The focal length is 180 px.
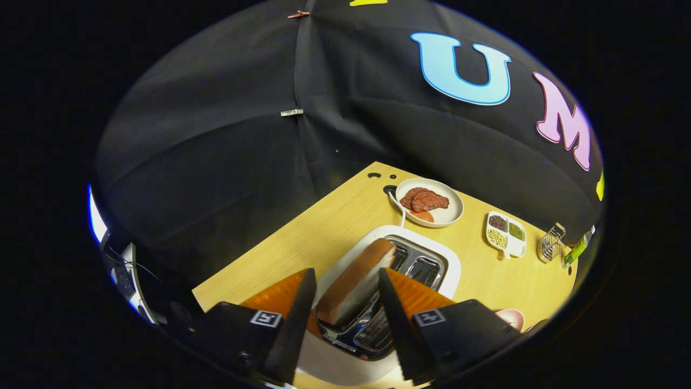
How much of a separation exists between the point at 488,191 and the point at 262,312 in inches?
27.35

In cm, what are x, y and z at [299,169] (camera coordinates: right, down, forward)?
(-24.6, -17.5, 81.4)

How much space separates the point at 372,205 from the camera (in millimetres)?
486

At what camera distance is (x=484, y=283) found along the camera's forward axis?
0.836 feet

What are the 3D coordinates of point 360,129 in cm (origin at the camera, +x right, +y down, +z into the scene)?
(4.0, -34.0, 67.6)

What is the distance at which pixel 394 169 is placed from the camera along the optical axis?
0.67 meters

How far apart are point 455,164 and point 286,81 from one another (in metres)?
0.76

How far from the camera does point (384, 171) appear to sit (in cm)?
66.0

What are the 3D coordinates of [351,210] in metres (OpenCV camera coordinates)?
(0.003, 0.028, 0.468)

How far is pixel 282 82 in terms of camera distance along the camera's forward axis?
1.718ft

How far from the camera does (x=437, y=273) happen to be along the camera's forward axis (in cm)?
14.8

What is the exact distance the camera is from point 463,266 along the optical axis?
30.0cm

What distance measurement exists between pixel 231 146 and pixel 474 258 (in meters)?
0.84

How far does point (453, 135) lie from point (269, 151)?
0.70 metres

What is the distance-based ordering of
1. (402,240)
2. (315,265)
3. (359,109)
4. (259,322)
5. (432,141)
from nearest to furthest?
1. (259,322)
2. (402,240)
3. (315,265)
4. (432,141)
5. (359,109)

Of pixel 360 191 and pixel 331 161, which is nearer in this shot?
pixel 360 191

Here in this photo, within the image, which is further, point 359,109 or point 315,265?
point 359,109

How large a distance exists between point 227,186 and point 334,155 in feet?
1.66

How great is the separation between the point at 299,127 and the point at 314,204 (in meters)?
0.46

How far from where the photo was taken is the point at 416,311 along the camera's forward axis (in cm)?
7.4

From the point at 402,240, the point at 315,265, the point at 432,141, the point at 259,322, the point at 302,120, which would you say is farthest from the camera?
the point at 302,120

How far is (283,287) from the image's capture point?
0.342 ft

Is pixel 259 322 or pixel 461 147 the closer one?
pixel 259 322
